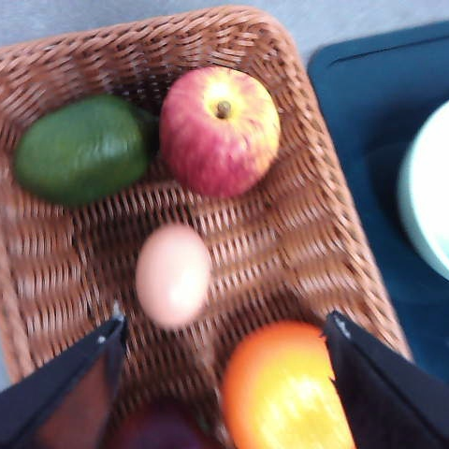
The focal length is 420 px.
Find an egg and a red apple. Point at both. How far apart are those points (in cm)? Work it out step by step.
Egg: at (173, 275), depth: about 24.0 cm
Red apple: at (219, 129), depth: about 22.3 cm
Difference across the image: about 8.3 cm
Depth difference = 24.0 - 22.3 = 1.7 cm
Total distance = sqrt(difference across the image^2 + depth difference^2) = sqrt(8.3^2 + 1.7^2) = 8.5 cm
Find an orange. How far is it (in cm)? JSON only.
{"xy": [286, 391], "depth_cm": 21.7}
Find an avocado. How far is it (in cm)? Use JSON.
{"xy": [85, 149], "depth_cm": 22.9}
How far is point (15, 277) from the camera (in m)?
0.221
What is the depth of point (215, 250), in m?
0.285
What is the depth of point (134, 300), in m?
0.272
